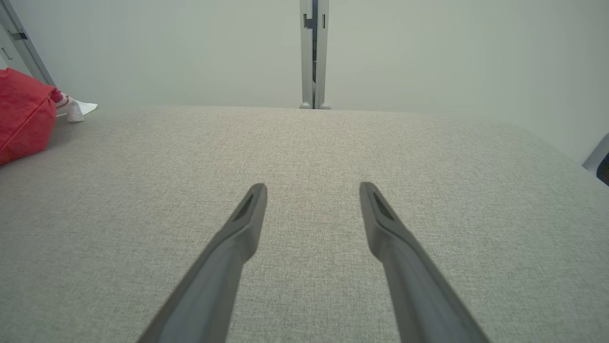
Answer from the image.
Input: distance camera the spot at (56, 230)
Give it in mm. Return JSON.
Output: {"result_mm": 224}
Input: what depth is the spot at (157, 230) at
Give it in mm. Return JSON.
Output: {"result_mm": 222}
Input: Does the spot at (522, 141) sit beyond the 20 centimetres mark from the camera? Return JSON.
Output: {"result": true}
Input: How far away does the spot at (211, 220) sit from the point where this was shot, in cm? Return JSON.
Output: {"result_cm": 23.1}
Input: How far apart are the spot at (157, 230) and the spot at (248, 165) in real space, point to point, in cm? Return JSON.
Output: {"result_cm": 12.1}
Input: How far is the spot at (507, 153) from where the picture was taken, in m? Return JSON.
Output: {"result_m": 0.333}
